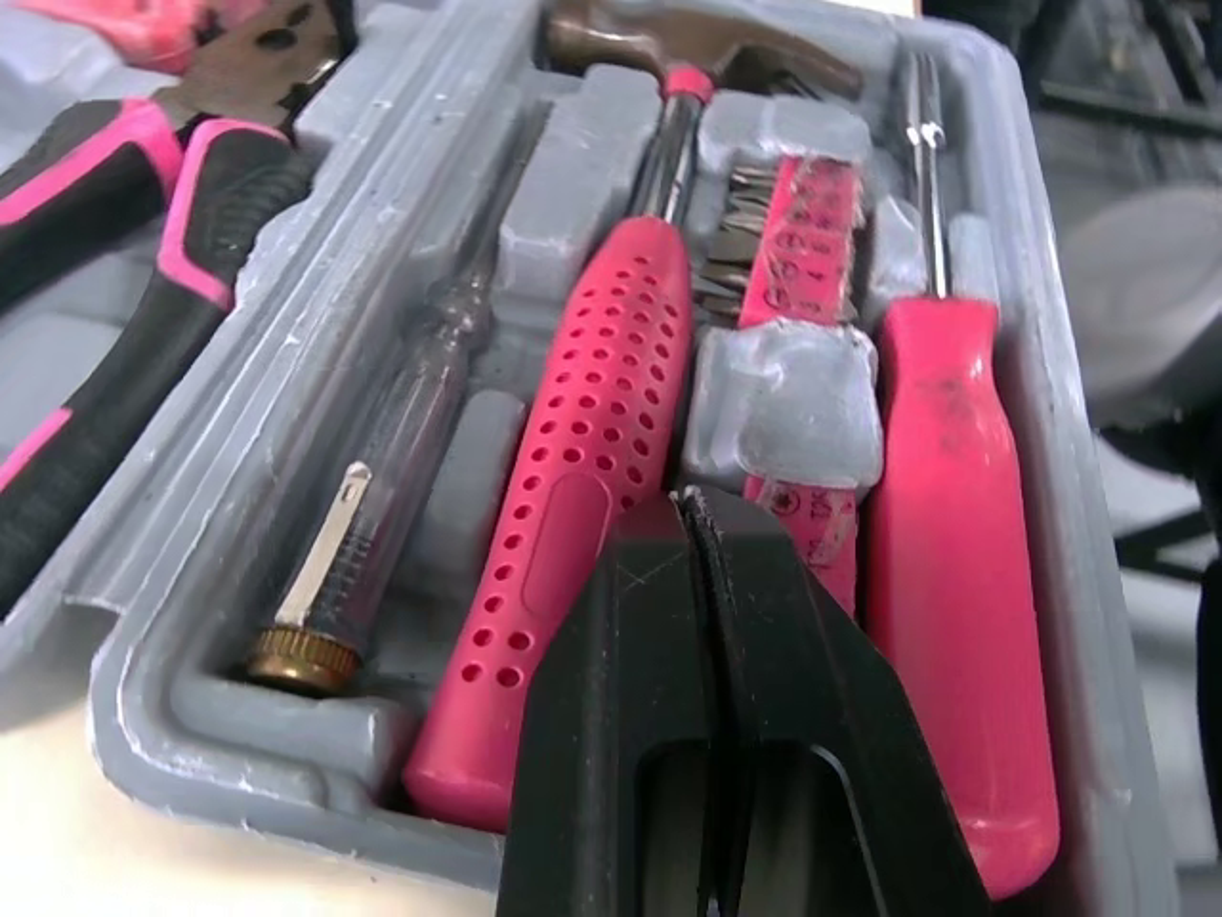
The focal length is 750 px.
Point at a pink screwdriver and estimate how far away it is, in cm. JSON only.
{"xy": [957, 535], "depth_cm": 9.9}
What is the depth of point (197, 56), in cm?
15.0
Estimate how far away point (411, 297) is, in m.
0.12
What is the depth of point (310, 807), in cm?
7.3
